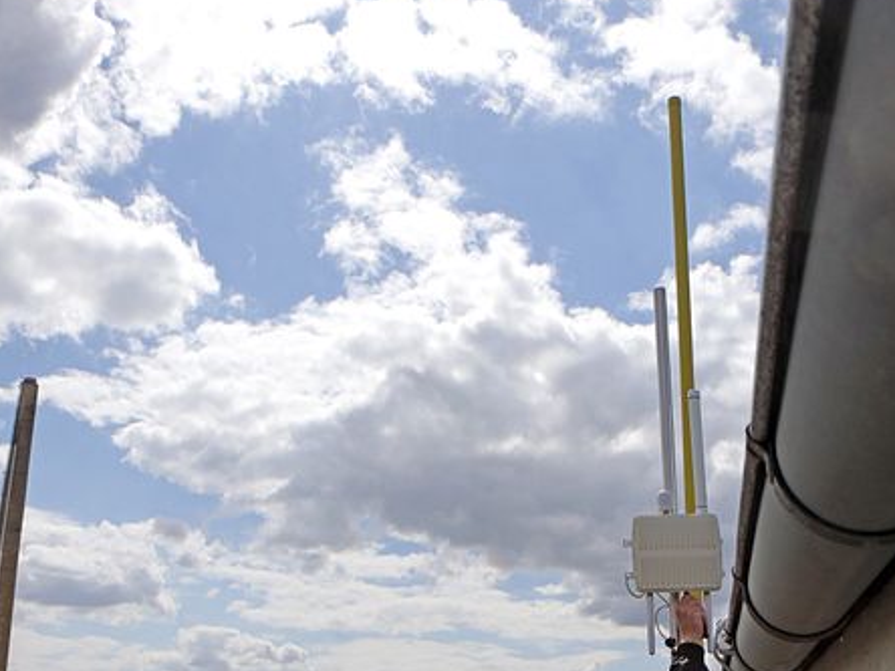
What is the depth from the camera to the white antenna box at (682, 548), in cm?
269.1
